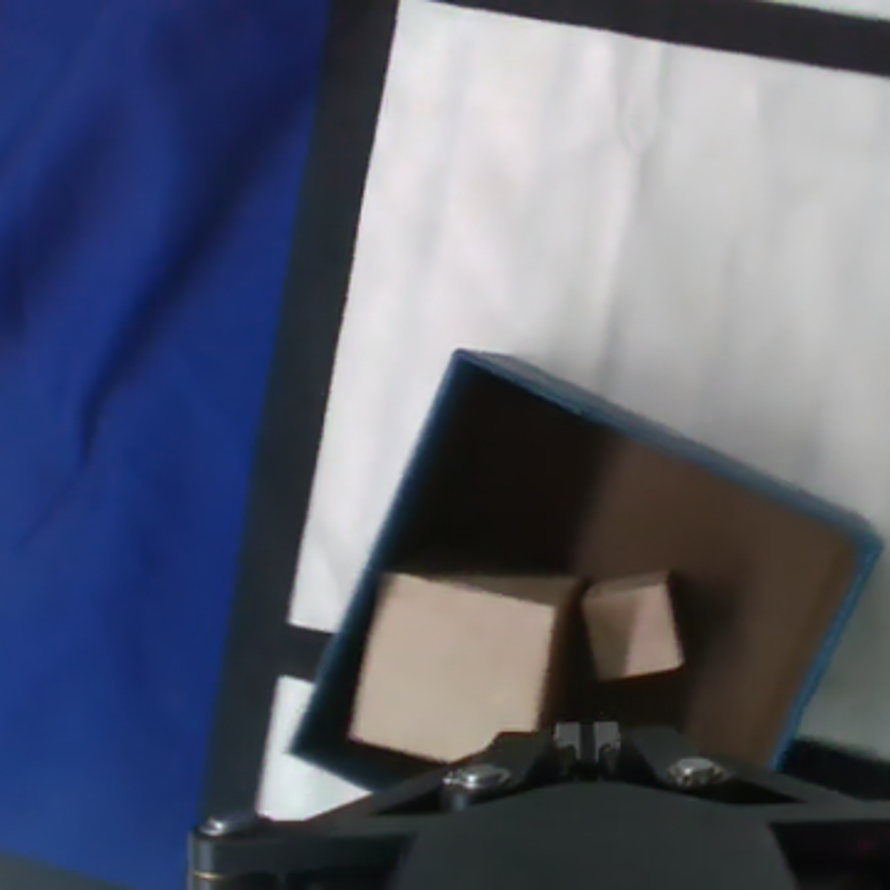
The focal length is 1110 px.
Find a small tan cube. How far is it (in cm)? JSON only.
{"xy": [631, 621], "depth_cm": 39.1}
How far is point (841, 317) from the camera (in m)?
0.41
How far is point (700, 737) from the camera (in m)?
0.42
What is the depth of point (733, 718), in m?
0.42
